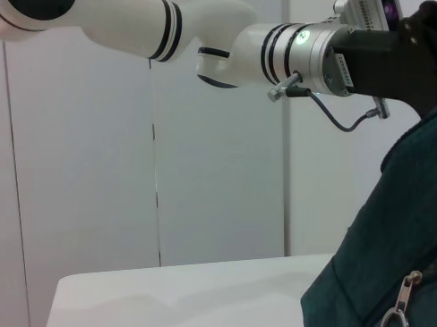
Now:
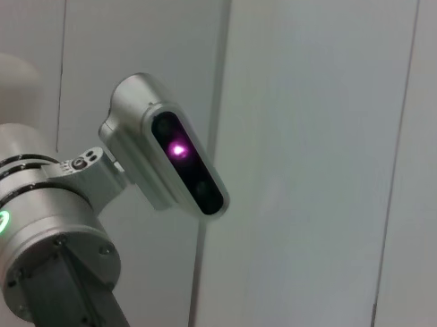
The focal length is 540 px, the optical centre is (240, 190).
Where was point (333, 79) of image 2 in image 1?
out of view
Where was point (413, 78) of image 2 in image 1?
out of view
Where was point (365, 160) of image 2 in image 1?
out of view
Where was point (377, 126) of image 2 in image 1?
out of view
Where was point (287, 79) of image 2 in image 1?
hidden
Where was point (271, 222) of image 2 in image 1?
[368, 130]
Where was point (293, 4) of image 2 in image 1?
out of view
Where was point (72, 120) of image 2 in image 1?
[167, 85]
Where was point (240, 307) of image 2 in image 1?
[344, 216]
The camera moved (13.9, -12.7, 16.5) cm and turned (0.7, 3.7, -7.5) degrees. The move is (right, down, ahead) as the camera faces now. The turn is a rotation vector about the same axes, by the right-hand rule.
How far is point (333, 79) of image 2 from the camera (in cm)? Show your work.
In image 1: out of view, so can't triangulate
Depth ≈ 71.9 cm
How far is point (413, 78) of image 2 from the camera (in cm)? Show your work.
In image 1: out of view, so can't triangulate
Depth ≈ 55.5 cm
